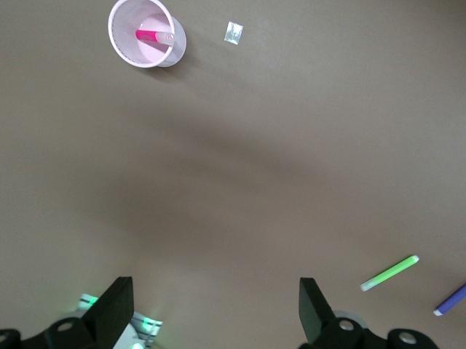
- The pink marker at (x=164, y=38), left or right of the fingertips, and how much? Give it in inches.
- 3.3 inches left
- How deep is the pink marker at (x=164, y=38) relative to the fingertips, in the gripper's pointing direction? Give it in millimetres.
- 224 millimetres
